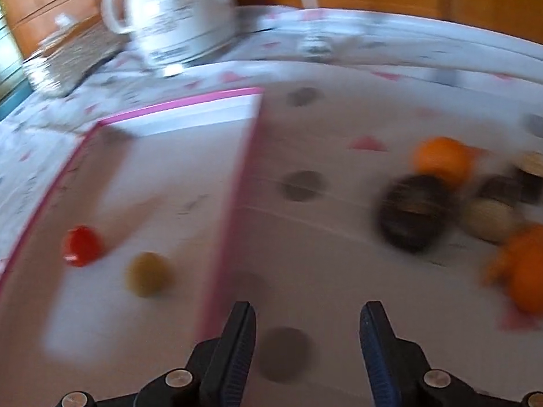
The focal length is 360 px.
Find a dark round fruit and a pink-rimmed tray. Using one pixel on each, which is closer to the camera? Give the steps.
Dark round fruit: at (416, 207), depth ≈ 19.6 cm
Pink-rimmed tray: at (155, 176), depth ≈ 27.8 cm
Compare the depths: 19.6 < 27.8
Answer: dark round fruit
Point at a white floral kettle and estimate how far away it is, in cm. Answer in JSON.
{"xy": [177, 2], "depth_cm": 36.6}
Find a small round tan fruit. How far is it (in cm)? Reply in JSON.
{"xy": [148, 276], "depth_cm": 18.7}
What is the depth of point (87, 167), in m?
0.301
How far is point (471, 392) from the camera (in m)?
0.068
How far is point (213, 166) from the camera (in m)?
0.273
